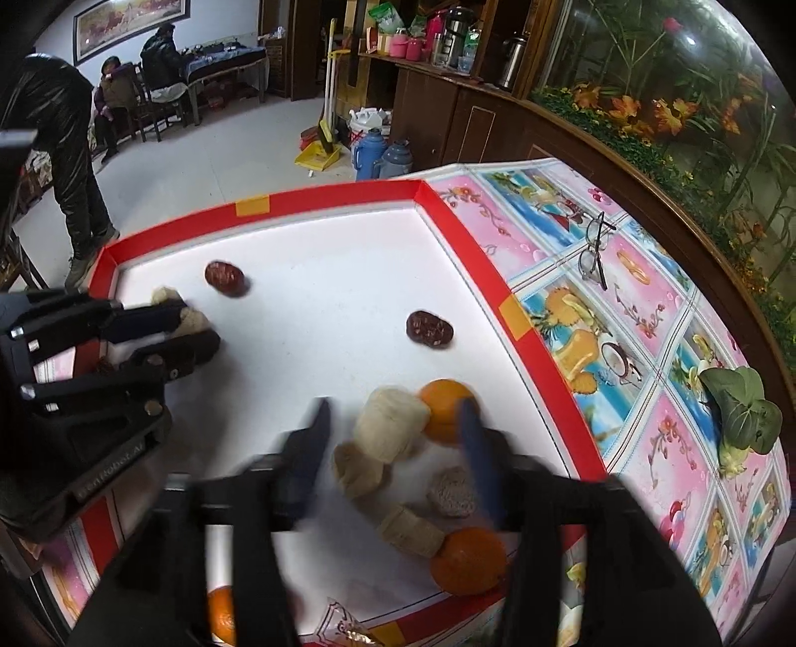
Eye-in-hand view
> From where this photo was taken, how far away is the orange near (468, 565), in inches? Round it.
Close to 3 inches.
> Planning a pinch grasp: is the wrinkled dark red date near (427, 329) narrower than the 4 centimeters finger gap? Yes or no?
Yes
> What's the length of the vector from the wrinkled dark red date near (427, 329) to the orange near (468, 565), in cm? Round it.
Straight line: 11 centimeters.
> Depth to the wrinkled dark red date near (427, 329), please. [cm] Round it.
Estimated at 16 centimeters.
